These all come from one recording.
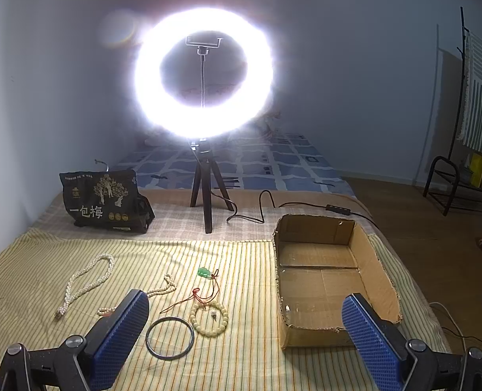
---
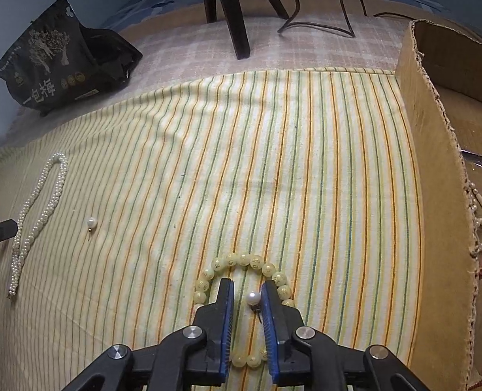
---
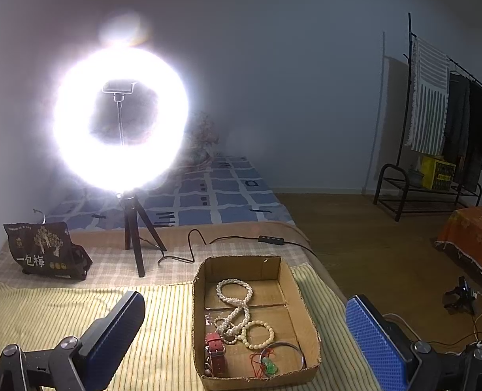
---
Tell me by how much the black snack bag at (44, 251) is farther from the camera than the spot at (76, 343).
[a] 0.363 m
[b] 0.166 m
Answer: [a] 0.363 m
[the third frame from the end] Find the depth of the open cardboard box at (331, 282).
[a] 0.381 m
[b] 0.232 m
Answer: [a] 0.381 m
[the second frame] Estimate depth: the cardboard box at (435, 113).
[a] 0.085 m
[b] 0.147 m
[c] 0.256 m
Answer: [a] 0.085 m
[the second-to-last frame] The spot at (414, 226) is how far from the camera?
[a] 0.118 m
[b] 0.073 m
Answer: [a] 0.118 m
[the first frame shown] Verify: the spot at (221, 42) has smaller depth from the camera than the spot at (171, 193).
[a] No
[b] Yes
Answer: [b] Yes
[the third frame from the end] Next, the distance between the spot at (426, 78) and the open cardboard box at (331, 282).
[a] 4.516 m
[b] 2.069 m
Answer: [b] 2.069 m
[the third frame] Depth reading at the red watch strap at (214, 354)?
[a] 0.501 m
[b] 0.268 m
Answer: [b] 0.268 m
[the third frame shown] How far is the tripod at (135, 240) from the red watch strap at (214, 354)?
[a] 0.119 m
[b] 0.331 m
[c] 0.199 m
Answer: [b] 0.331 m
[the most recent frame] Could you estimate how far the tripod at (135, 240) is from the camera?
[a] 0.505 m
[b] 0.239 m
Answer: [a] 0.505 m
